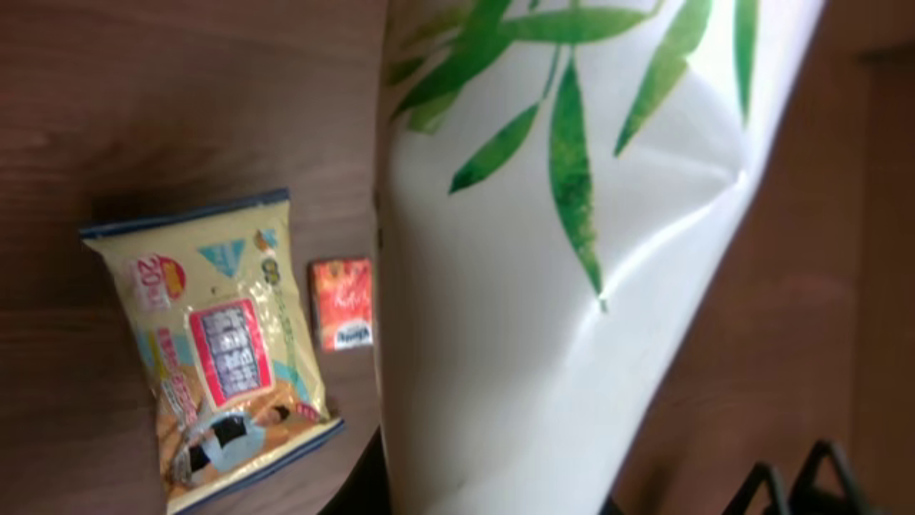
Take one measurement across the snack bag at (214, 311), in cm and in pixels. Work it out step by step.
True size ≈ 20.9 cm
Edge pixels: (184, 214), (265, 474)
Size in pixels = √((265 - 184)² + (474 - 214)²) = 272 px
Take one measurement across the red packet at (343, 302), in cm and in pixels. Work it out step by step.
True size ≈ 7.4 cm
Edge pixels: (340, 261), (347, 348)
Size in pixels = √((347 - 340)² + (348 - 261)²) = 87 px
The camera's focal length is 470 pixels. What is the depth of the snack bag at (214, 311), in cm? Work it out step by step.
Depth = focal length · true size / size in pixels = 470 · 20.9 / 272 = 36.1 cm
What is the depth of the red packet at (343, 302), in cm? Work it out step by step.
Depth = focal length · true size / size in pixels = 470 · 7.4 / 87 = 40.0 cm
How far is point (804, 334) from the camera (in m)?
0.78
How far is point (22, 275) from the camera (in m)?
0.32
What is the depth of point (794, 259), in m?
0.75
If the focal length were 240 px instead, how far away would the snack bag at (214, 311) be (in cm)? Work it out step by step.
Depth = focal length · true size / size in pixels = 240 · 20.9 / 272 = 18.4 cm
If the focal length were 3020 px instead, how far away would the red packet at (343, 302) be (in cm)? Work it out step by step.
Depth = focal length · true size / size in pixels = 3020 · 7.4 / 87 = 256.9 cm
